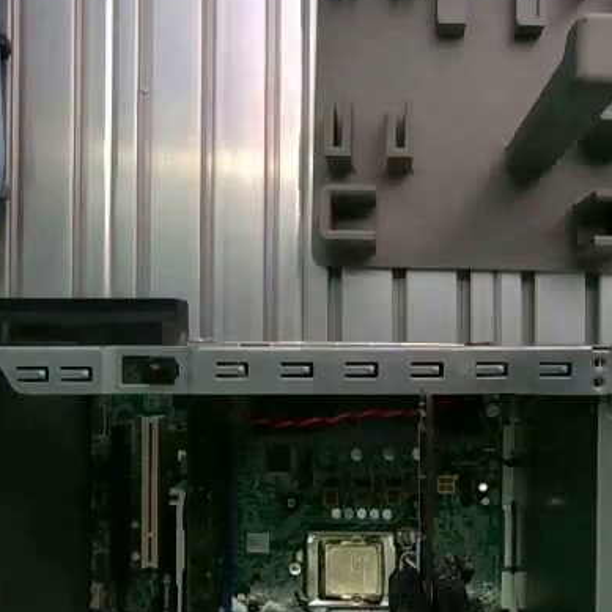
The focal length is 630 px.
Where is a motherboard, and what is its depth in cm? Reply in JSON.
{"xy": [257, 521], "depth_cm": 36.8}
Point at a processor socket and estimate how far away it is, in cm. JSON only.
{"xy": [351, 565], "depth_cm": 36.3}
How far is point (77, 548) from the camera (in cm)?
35.2
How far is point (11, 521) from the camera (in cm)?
28.0
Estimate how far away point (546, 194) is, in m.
0.38
